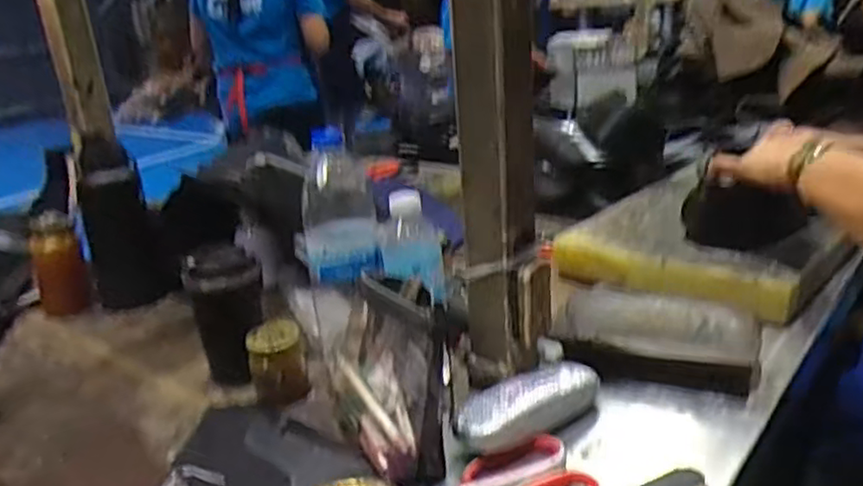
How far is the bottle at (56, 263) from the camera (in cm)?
95.0
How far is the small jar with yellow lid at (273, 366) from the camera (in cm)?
74.3
